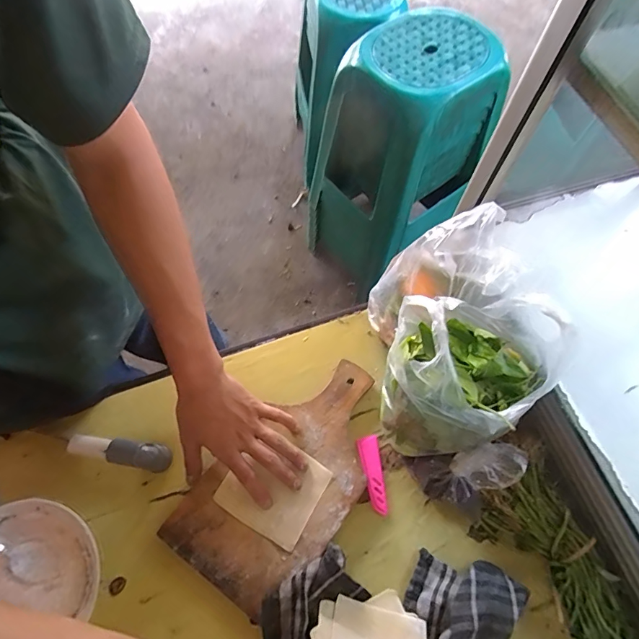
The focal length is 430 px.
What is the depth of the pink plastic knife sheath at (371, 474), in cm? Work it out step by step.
Endpoints: (368, 435), (381, 515)
Physical span ≈ 9.9 cm
Apparent span = √((381 - 368)² + (515 - 435)²) = 81 px
Distance from the camera = focal length × physical span / apparent span = 430 × 9.9 / 81 = 52.6 cm
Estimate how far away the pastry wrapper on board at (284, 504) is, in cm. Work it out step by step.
Endpoints: (228, 471), (308, 522)
Physical span ≈ 11.2 cm
Apparent span = √((308 - 228)² + (522 - 471)²) = 95 px
Distance from the camera = focal length × physical span / apparent span = 430 × 11.2 / 95 = 50.7 cm
